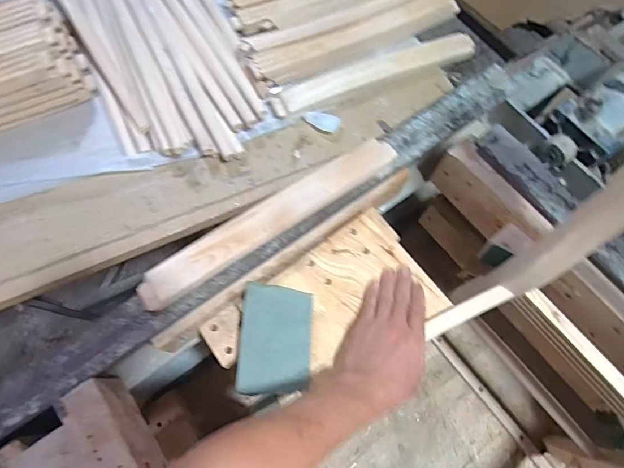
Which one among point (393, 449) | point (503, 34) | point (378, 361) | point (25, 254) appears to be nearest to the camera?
point (378, 361)

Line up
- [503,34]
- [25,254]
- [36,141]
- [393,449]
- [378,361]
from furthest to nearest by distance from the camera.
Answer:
[503,34], [393,449], [36,141], [25,254], [378,361]

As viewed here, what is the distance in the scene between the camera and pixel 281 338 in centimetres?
53.0

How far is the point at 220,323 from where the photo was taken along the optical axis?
0.555 meters

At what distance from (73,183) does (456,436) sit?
0.898m

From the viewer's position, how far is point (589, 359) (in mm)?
539

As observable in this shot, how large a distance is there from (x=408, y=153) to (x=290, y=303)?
11.34 inches

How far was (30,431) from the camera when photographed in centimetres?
45.3

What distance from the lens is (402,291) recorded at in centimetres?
54.6

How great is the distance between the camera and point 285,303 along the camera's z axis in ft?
1.774

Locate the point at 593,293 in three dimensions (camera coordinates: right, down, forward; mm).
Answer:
(386, 82, 559)

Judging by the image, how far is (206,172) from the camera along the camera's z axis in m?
0.643

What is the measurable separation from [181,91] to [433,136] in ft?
1.346

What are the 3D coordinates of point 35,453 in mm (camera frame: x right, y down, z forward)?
(-311, 246, 440)

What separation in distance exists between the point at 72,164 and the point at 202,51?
0.288 meters

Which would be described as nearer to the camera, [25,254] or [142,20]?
[25,254]

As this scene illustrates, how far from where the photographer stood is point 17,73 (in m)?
0.565

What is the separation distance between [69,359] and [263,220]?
0.290 meters

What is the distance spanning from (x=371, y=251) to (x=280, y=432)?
0.309 metres

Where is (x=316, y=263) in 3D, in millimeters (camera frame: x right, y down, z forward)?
(6, 42, 577)

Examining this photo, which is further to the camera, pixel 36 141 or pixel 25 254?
pixel 36 141

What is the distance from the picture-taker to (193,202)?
62.0cm

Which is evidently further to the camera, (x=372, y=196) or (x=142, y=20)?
(x=142, y=20)
